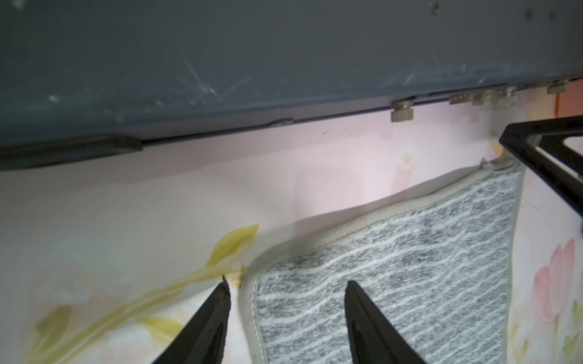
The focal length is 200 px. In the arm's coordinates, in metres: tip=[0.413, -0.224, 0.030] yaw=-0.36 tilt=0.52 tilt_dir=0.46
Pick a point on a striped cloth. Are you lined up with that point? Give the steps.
Striped cloth: pixel (426, 258)
Going straight down, the gripper lands at: (275, 271)
Offset right in the picture ≈ 0.117 m
Offset up in the picture ≈ -0.014 m, after correcting for the viewing angle (in raw pixels, the point is above the landing spot)
Picture right, in the arm's axes = (cos(yaw), sin(yaw)) = (cos(-0.36), sin(-0.36)) = (0.936, -0.352)
Picture up, in the arm's axes = (-sin(yaw), cos(yaw)) = (0.352, 0.936)
Move = offset right × picture right + offset up × picture up = 0.117 × (0.936, -0.352) + (-0.014) × (0.352, 0.936) = (0.105, -0.054) m
Target = tip + move = (0.413, -0.224) + (0.105, -0.054) = (0.518, -0.278) m
Distance to move = √(0.105² + (-0.054)²) = 0.118 m
Lined up (within 0.02 m)? 0.118 ≥ 0.02, so no
